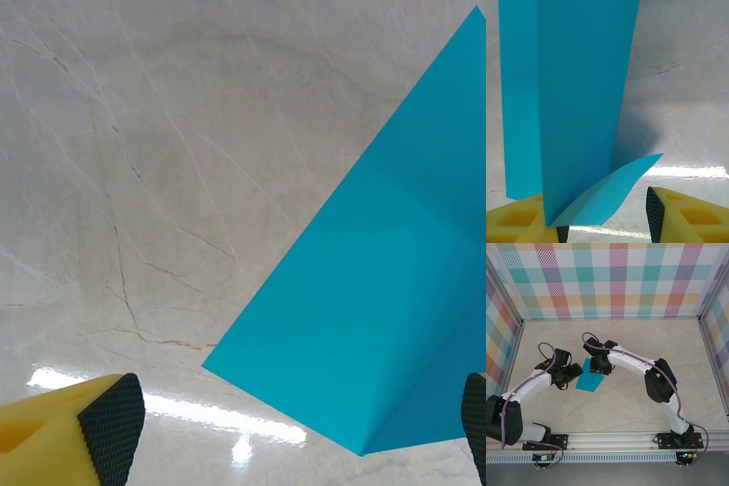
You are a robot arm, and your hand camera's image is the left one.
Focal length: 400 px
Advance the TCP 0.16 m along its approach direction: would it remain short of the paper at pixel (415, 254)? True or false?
False
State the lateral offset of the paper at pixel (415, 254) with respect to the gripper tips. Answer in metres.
right 0.055
